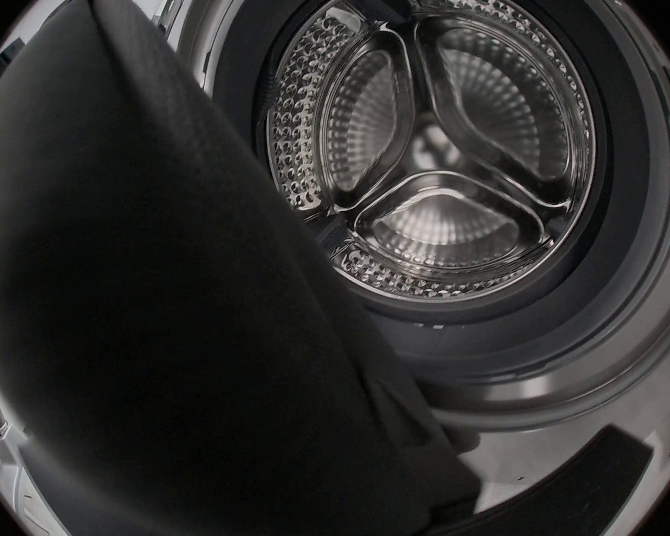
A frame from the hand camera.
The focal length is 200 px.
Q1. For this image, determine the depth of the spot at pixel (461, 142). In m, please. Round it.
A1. 0.25 m

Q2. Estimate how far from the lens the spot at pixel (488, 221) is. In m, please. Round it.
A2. 0.30 m

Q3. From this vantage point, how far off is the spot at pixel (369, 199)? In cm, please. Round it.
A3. 41 cm

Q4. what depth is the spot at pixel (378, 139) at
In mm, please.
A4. 338 mm

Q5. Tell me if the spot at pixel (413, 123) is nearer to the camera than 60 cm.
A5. yep

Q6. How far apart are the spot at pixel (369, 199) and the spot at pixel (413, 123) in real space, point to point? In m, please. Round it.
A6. 0.17 m

